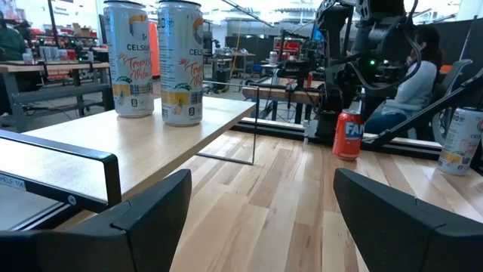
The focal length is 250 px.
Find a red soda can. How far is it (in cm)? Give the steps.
Location: (349, 128)
Edge pixels: (336, 132), (362, 137)
Size in the image = √((362 - 336)² + (137 - 132)²) = 26 px
Real size ≈ 6.6 cm
Depth = focal length × real size / size in the image = 250 × 6.6 / 26 = 63.5 cm
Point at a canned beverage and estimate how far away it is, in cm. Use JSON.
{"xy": [463, 137], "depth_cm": 53.0}
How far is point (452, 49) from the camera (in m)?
3.37
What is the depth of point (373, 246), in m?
0.08
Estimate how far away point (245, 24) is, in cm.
402.3
